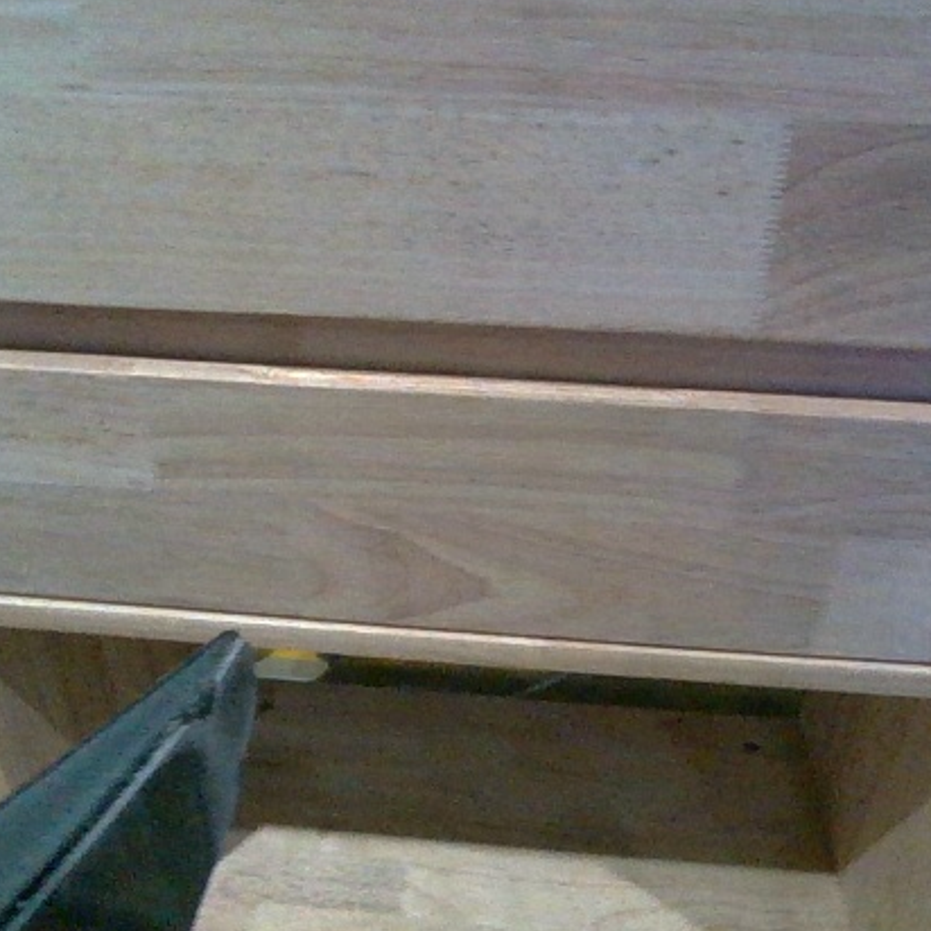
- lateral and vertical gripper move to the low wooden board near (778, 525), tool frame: 0.10 m to the right and 0.14 m down
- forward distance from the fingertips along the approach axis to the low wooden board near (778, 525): 0.25 m
